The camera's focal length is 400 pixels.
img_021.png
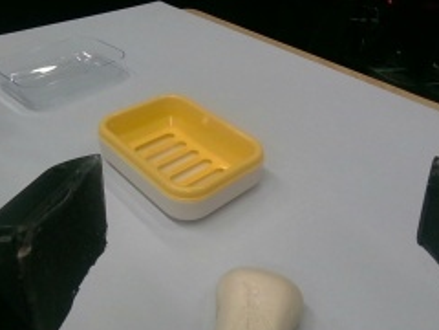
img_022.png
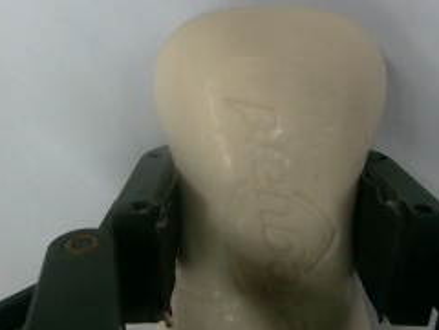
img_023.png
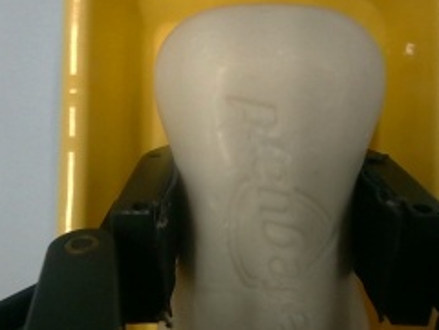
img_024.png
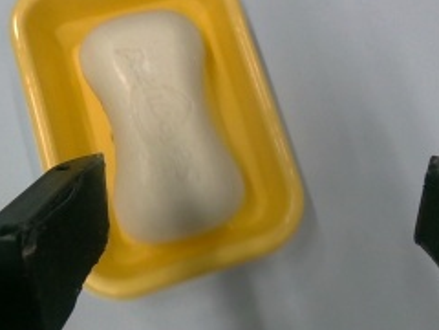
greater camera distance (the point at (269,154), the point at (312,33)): point at (312,33)
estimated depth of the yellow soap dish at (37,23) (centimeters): 16.1
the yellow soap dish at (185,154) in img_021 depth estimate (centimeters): 35.2
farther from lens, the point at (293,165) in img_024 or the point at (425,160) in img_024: point at (425,160) in img_024
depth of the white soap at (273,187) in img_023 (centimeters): 7.0
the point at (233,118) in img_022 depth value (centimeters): 6.7
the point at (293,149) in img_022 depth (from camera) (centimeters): 6.7
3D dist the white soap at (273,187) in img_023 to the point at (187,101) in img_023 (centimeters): 2.2
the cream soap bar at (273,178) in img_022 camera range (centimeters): 6.8
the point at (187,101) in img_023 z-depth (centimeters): 7.4
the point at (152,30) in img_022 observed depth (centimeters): 10.9
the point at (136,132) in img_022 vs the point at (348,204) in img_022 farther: point at (136,132) in img_022
